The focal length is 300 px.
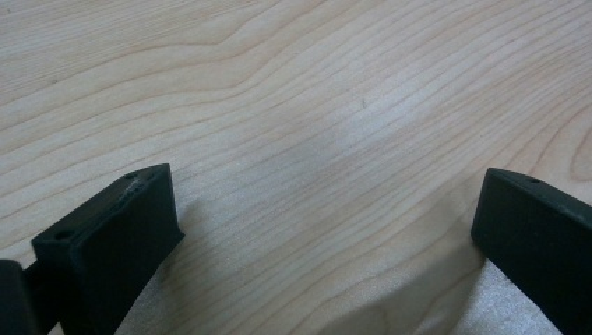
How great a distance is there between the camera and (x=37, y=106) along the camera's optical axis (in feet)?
0.37

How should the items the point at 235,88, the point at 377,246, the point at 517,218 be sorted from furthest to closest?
the point at 235,88
the point at 377,246
the point at 517,218

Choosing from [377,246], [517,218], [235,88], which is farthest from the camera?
[235,88]

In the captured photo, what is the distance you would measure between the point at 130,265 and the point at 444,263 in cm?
8.5

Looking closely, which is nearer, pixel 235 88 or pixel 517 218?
pixel 517 218

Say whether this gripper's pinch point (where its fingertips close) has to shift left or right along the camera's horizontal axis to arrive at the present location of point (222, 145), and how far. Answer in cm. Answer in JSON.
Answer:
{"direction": "left", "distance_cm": 3.6}

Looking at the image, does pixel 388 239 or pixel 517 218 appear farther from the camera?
pixel 388 239

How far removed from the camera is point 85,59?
0.12 meters

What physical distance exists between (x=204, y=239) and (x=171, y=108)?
52 mm

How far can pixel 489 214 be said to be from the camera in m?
0.08

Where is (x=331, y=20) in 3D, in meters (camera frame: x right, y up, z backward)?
(0.016, 0.065, -0.134)

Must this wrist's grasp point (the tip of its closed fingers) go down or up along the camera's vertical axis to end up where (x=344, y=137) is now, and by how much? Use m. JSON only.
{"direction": "up", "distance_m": 0.017}

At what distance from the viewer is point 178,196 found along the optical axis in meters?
0.10

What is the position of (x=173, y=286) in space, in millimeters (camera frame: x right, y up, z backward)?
(-35, -35, -88)

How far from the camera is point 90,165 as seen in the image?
0.10m

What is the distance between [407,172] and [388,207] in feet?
0.05

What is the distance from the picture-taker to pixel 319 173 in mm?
103

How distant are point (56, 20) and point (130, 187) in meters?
0.12

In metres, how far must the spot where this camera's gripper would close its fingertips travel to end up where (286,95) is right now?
0.04

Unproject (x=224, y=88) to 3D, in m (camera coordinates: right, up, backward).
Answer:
(-0.027, 0.030, -0.117)

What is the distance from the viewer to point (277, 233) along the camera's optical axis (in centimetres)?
9.4

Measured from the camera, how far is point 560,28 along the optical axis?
13.3 cm

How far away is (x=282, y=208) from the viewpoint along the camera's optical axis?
0.321 ft

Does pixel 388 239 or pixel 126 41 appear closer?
pixel 388 239

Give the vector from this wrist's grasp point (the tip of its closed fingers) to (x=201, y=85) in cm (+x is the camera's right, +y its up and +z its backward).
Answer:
(-4.7, 3.8, -0.5)

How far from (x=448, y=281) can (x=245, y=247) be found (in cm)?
6.2
